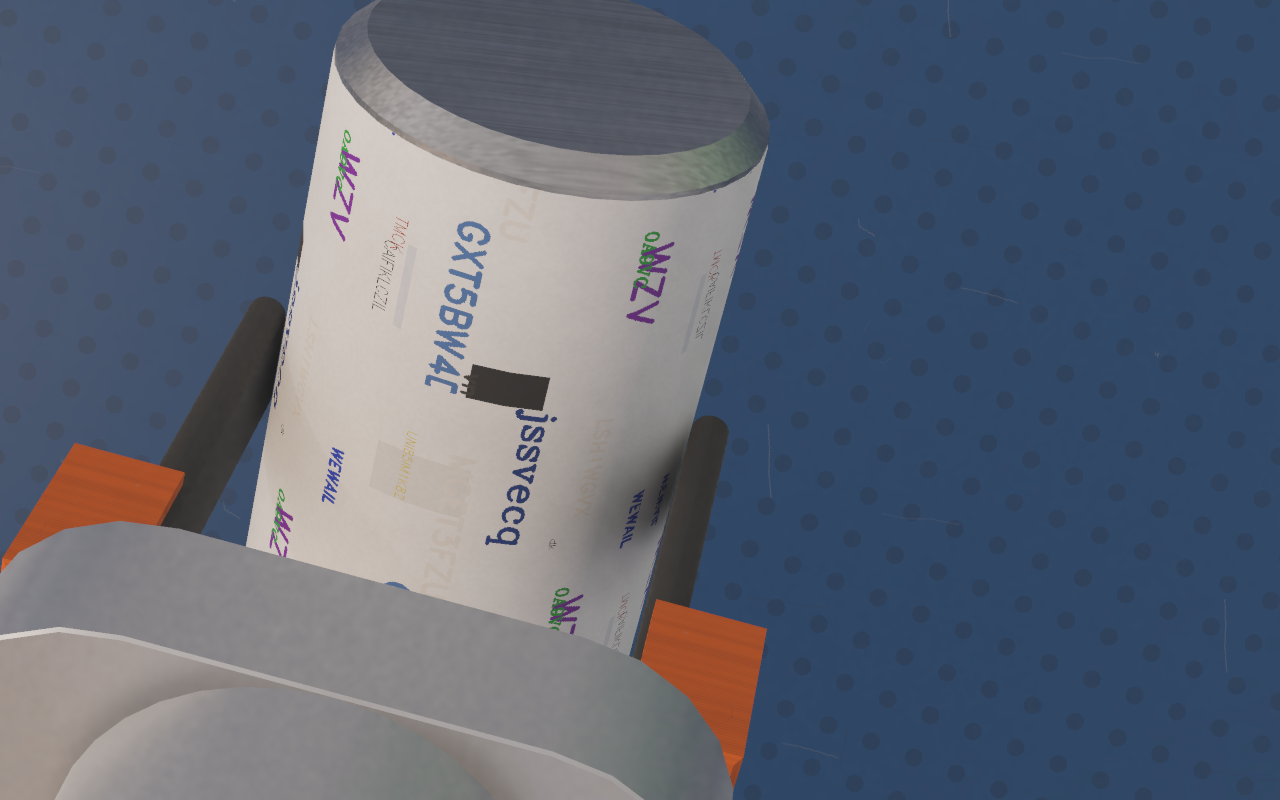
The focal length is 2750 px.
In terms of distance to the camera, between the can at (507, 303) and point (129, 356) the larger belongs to point (129, 356).
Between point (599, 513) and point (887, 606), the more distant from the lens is point (887, 606).
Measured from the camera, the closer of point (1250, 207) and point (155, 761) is point (155, 761).
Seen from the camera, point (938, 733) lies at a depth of 1.35 m.
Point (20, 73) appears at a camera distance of 1.33 m.
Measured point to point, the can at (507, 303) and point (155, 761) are 0.10 m apart.
